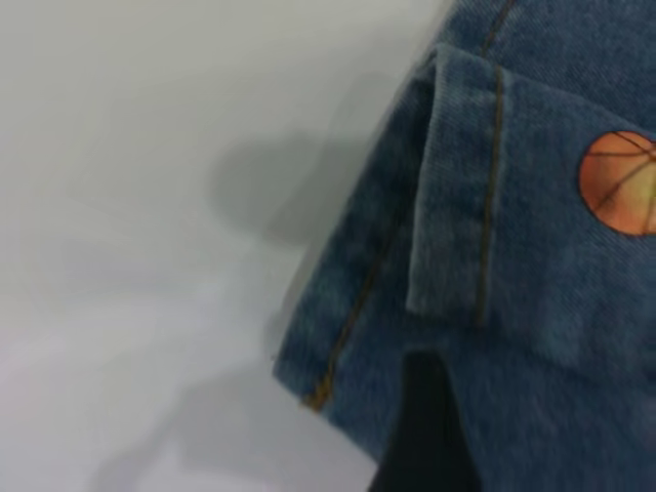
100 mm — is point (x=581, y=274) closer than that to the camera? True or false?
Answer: false
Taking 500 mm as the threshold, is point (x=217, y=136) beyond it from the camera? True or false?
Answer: false
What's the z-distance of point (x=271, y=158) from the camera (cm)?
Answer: 18.2 cm from the camera.
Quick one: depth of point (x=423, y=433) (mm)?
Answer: Approximately 94 mm.
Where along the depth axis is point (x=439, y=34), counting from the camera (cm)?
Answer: I'd estimate 17.9 cm.
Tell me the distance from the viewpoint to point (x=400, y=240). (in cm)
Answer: That's 17.1 cm.
